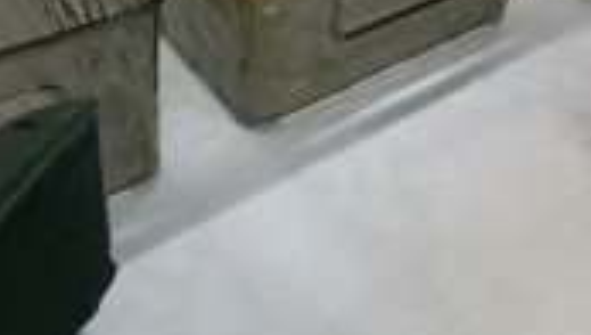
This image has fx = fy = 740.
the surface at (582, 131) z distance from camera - 0.30 m
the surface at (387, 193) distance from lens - 0.27 m
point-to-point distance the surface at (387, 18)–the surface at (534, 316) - 0.12 m
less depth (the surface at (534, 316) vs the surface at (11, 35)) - the surface at (534, 316)
